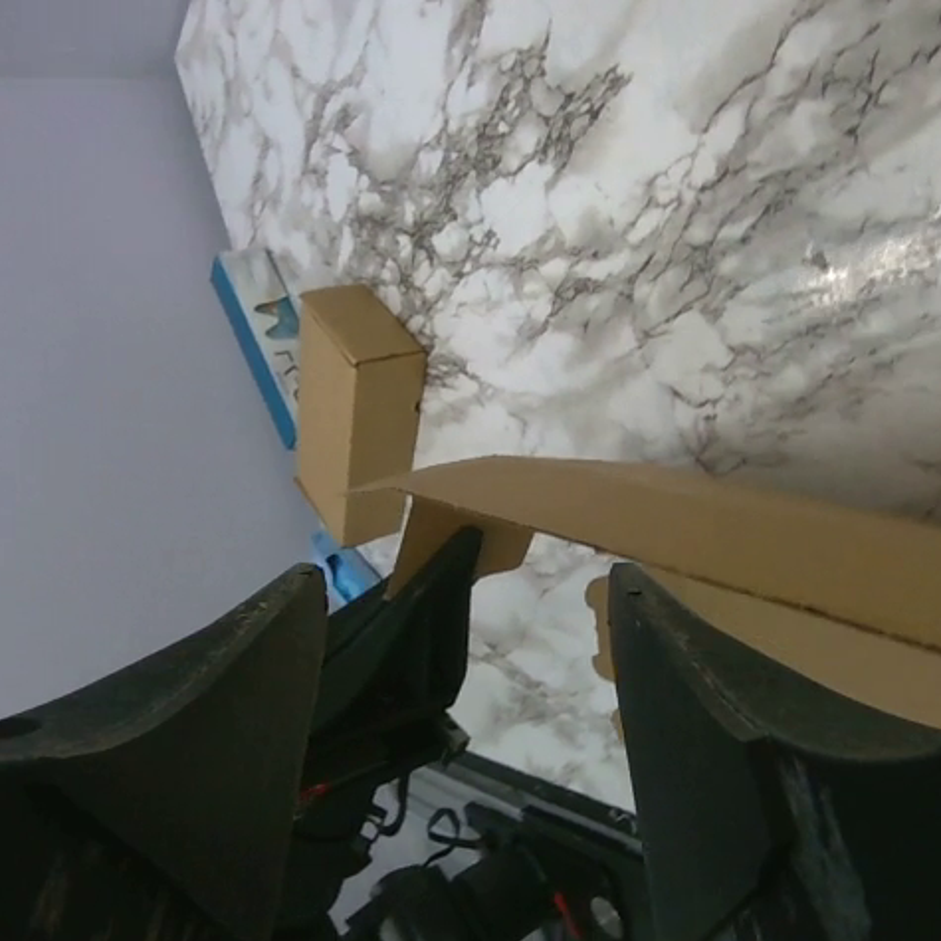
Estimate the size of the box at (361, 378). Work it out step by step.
Physical size ≈ 19.7 cm
Opposite edges: (359, 542), (363, 288)
Size in the image = √((363 - 359)² + (542 - 288)²) = 254 px
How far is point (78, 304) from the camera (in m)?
0.74
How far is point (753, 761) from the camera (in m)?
0.07
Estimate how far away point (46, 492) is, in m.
0.71
